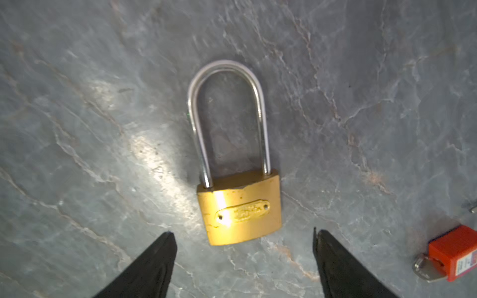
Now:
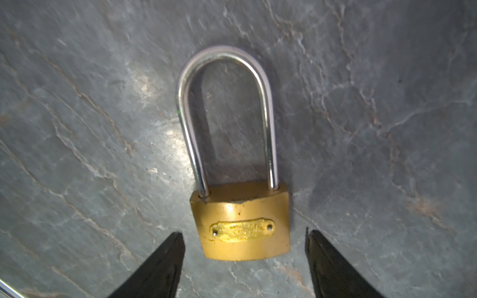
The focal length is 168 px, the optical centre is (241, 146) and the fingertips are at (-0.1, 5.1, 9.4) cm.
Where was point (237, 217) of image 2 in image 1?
[240, 201]
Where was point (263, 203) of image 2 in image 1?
[260, 186]
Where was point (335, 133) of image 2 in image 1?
[309, 126]
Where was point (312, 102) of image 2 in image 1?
[292, 103]
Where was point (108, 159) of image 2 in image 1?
[112, 162]
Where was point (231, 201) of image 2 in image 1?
[234, 187]
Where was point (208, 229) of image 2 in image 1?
[214, 216]
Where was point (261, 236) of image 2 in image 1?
[259, 216]
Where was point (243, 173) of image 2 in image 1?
[240, 165]
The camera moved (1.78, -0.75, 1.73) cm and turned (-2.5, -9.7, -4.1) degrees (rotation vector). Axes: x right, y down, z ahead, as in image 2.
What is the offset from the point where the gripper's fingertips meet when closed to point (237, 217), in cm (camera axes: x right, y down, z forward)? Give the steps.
In image 1: (240, 201)
Lens distortion: small
Without the rotation = (240, 201) rotated by (2.5, 9.7, 4.1) degrees = (265, 194)
Disparity in x = 265 - 237 = 28 px
Pixels from centre = 265 - 241 = 24 px
Depth = (focal length * move right - pixels from centre * move ahead) / disparity = (168 * 1.78 - 24 * 1.73) / 28 = (299.04 - 41.52) / 28 = 257.52 / 28 = 9.2 cm
Right of the camera: about -0.2 cm
Down from the camera: about 3.7 cm
Offset = (right, down, depth) - fingertips = (-0.2, 3.7, 9.2) - (-0.1, 5.1, 9.4) = (-0.1, -1.4, -0.2) cm
Between the fingers? maybe
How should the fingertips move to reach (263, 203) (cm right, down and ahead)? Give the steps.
In image 1: (260, 186)
Lens distortion: small
Without the rotation = (260, 186) rotated by (2.5, 9.7, 4.1) degrees = (287, 182)
Disparity in x = 287 - 263 = 24 px
Pixels from centre = 287 - 241 = 46 px
Depth = (focal length * move right - pixels from centre * move ahead) / disparity = (168 * 1.78 - 46 * 1.73) / 24 = (299.04 - 79.58) / 24 = 219.46 / 24 = 9.1 cm
Right of the camera: about 1.2 cm
Down from the camera: about 2.9 cm
Offset = (right, down, depth) - fingertips = (1.2, 2.9, 9.1) - (-0.1, 5.1, 9.4) = (1.3, -2.2, -0.3) cm
Between the fingers? no
